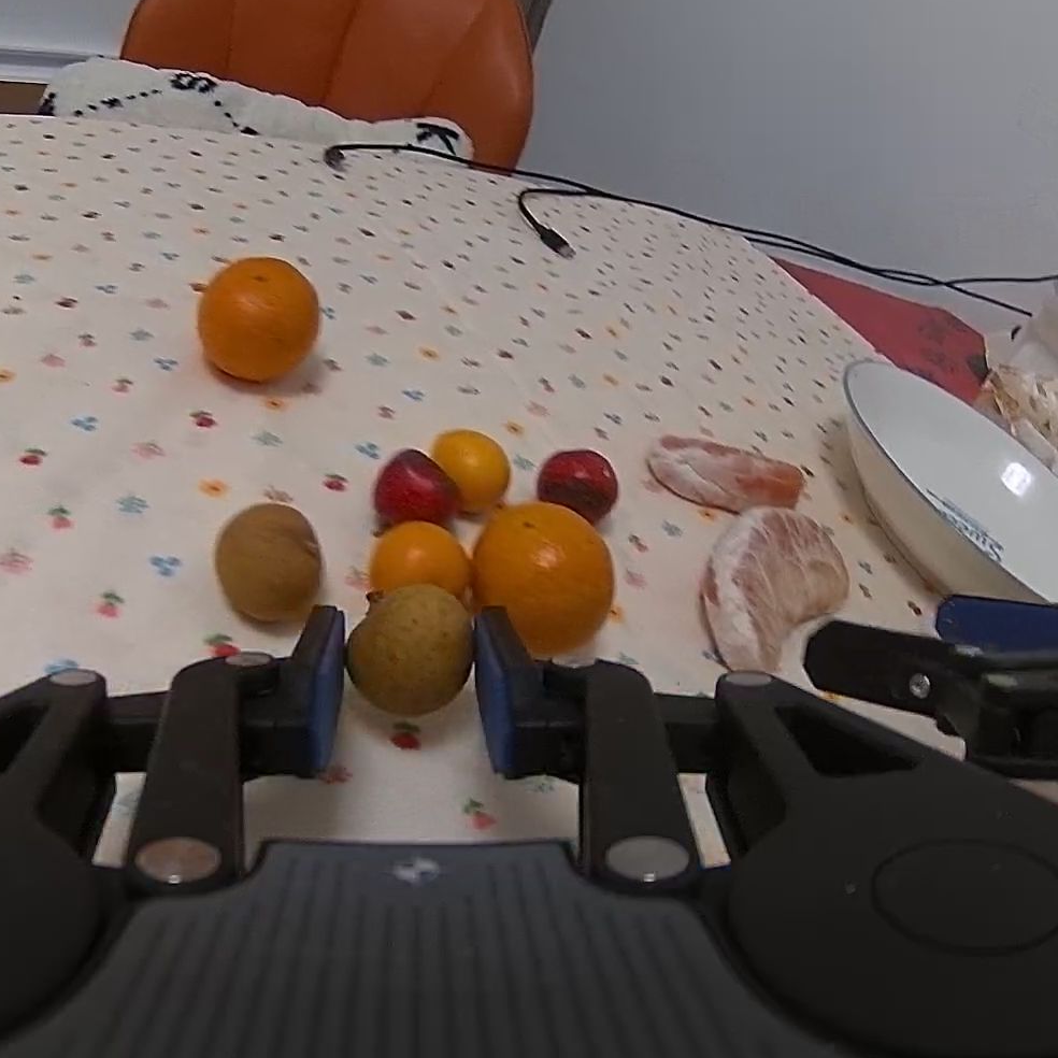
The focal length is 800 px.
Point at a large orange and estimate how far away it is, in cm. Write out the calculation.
Position in the image: (257, 317)
Edges: (258, 257), (258, 382)
Apparent size = 382 - 257 = 125 px
Real size ~ 4.2 cm
Distance from the camera = focal length * real size / apparent size = 800 * 4.2 / 125 = 26.9 cm
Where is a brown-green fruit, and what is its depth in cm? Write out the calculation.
Position in the image: (406, 657)
Edges: (374, 705), (452, 596)
Apparent size = sqrt((452 - 374)**2 + (705 - 596)**2) = 134 px
Real size ~ 2.6 cm
Distance from the camera = focal length * real size / apparent size = 800 * 2.6 / 134 = 15.5 cm
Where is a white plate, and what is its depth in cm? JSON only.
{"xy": [961, 497], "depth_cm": 37.1}
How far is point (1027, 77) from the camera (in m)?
0.76
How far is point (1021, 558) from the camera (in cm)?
34.0
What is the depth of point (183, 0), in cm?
78.9
